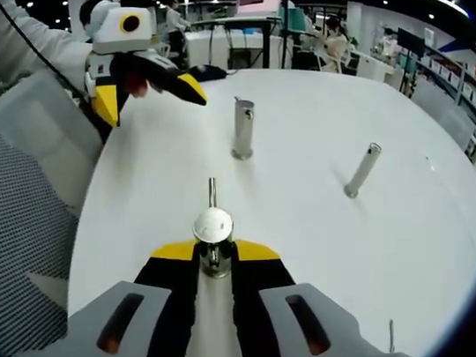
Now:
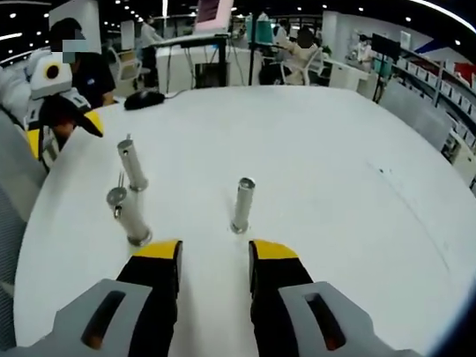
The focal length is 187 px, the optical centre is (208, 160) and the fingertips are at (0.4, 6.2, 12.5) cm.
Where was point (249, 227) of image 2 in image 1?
[356, 193]
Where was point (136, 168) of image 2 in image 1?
[249, 135]
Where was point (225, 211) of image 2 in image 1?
[334, 178]
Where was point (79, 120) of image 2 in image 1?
[164, 83]
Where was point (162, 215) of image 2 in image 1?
[278, 183]
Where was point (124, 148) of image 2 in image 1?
[248, 108]
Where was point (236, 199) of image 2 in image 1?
[360, 162]
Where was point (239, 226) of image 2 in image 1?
[352, 190]
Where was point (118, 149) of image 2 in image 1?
[238, 109]
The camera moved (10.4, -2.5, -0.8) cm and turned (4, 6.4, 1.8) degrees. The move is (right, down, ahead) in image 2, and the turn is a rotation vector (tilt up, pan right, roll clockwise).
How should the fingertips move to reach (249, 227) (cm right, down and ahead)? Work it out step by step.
In image 1: (356, 193)
Lens distortion: too large to triangulate
Estimated depth ~ 18.1 cm
Right of the camera ~ 4.3 cm
Down from the camera ~ 7.0 cm
Offset = (right, down, depth) - fingertips = (4.3, 7.0, 18.1) - (0.4, 6.2, 12.5) = (3.9, 0.8, 5.6) cm
Between the fingers? no
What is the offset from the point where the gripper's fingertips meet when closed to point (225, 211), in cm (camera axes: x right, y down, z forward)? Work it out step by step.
In image 1: (334, 178)
Lens distortion: too large to triangulate
Estimated depth ~ 19.8 cm
Right of the camera ~ 1.8 cm
Down from the camera ~ 5.7 cm
Offset = (right, down, depth) - fingertips = (1.8, 5.7, 19.8) - (0.4, 6.2, 12.5) = (1.4, -0.5, 7.3) cm
Between the fingers? no
